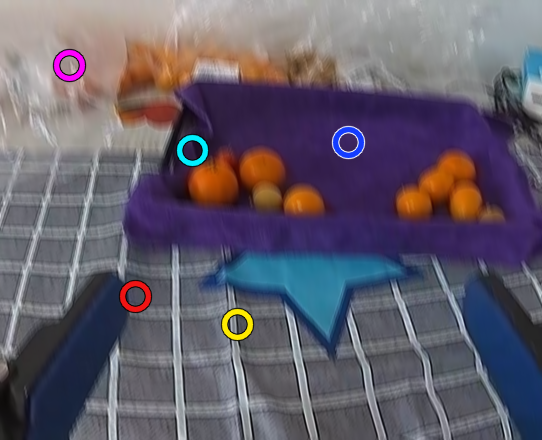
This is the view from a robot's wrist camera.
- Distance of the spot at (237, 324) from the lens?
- ~31.4 cm
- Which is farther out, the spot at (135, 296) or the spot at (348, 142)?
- the spot at (348, 142)
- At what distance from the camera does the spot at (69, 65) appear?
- ~44.8 cm
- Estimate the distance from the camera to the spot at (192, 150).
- ~41.5 cm
